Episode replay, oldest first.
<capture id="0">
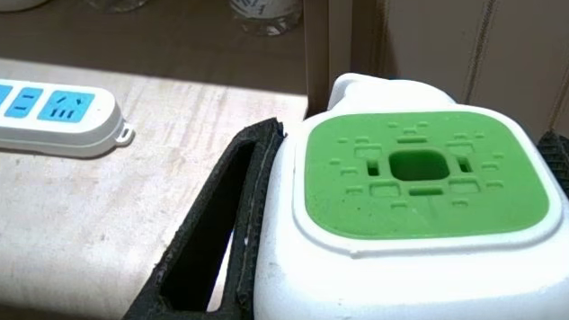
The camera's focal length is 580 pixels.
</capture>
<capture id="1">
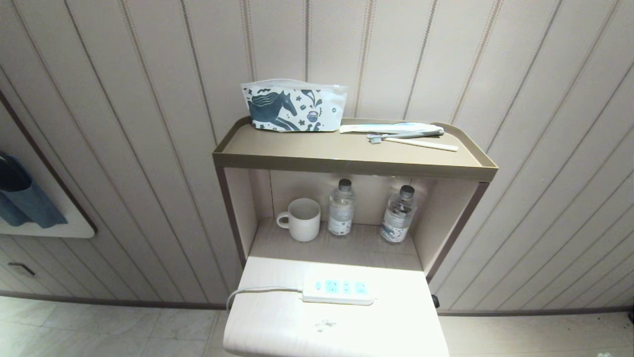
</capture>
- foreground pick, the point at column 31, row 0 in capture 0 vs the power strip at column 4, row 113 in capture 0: the power strip at column 4, row 113 in capture 0
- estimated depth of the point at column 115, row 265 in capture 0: 37.8 cm
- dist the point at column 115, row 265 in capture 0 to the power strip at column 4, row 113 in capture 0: 14.1 cm
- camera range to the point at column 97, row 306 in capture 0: 37.0 cm
